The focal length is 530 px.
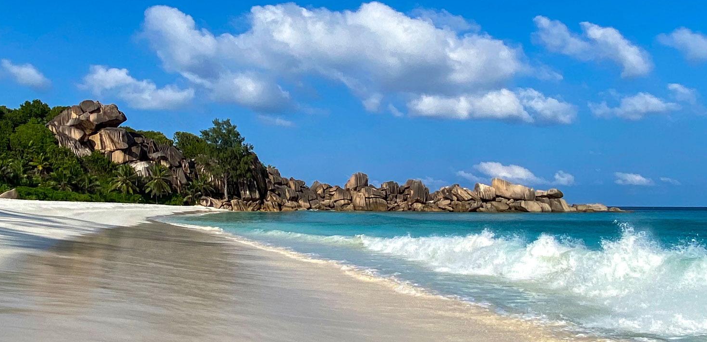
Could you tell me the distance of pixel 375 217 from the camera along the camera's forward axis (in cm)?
5834

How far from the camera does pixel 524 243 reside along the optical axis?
64.5 ft

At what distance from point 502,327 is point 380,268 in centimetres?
636

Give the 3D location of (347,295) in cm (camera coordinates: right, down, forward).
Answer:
(-10, 199, 857)

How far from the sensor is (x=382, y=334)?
5.88 meters

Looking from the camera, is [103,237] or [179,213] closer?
[103,237]

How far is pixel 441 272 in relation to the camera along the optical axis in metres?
12.4

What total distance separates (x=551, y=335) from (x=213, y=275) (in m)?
5.91

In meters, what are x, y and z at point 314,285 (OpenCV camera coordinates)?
(-0.71, 2.05, 9.54)

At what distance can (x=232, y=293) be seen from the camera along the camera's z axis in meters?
7.71

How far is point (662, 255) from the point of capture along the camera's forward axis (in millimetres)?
12055

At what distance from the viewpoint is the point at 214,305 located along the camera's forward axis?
21.5 ft

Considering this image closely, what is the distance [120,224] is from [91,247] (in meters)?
15.1

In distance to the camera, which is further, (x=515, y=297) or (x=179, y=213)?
(x=179, y=213)

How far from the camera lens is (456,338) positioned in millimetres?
5865

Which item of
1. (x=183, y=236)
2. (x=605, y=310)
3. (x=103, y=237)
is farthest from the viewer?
(x=183, y=236)

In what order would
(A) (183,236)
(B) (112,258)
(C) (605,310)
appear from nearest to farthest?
(C) (605,310) → (B) (112,258) → (A) (183,236)

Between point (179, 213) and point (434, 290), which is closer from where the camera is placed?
point (434, 290)

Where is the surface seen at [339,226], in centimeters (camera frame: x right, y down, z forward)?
(-101, 386, 3722)

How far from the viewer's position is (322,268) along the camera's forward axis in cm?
1242

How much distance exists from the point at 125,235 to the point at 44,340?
16.6 metres

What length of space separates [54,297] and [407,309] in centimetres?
448

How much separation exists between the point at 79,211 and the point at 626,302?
37324 millimetres
